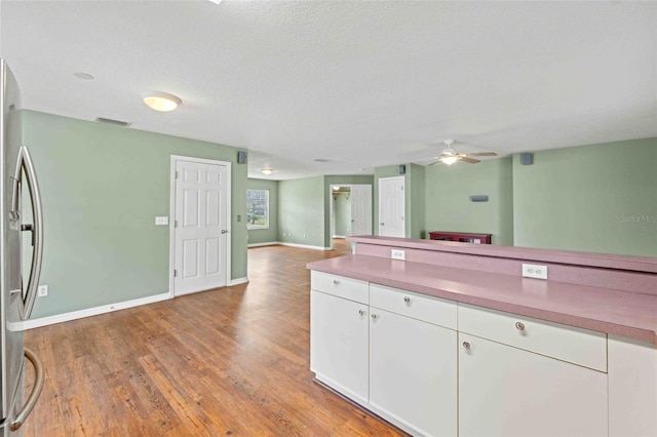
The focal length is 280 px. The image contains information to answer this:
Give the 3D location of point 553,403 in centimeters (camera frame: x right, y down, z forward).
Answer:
(91, 75, 114)

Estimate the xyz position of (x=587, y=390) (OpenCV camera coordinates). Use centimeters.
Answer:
(98, 65, 107)

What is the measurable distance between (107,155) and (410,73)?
3.76m

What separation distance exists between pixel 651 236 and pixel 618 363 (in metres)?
5.38

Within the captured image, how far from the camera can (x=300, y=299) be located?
4.15m

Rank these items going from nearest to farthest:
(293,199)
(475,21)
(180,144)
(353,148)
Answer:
(475,21) → (180,144) → (353,148) → (293,199)

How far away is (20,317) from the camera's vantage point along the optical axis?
1.08 m

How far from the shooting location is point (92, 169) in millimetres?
3498

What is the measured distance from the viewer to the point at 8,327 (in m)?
0.92

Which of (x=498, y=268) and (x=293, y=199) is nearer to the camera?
(x=498, y=268)

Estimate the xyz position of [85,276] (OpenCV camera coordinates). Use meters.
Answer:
(-2.96, 0.71, 3.44)

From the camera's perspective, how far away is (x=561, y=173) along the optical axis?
17.3 ft

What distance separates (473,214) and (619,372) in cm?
612

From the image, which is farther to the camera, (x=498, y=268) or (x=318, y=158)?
(x=318, y=158)

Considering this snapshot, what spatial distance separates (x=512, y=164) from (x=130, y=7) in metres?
6.76

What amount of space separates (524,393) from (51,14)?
125 inches

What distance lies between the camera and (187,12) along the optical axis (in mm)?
1643

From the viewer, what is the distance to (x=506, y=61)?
2.16 meters

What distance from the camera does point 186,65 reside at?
2219 mm

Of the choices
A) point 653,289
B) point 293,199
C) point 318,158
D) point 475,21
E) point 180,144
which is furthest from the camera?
point 293,199

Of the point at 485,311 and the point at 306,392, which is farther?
the point at 306,392

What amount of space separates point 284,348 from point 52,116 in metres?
3.69

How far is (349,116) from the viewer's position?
3416mm
